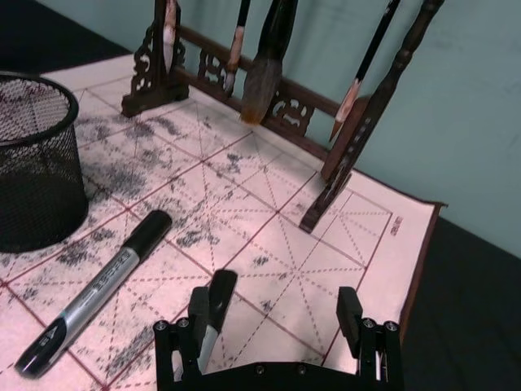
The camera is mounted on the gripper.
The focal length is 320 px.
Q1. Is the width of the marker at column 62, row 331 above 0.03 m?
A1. no

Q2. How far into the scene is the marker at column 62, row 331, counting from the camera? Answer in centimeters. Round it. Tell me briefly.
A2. The marker at column 62, row 331 appears at a camera distance of 18 cm.

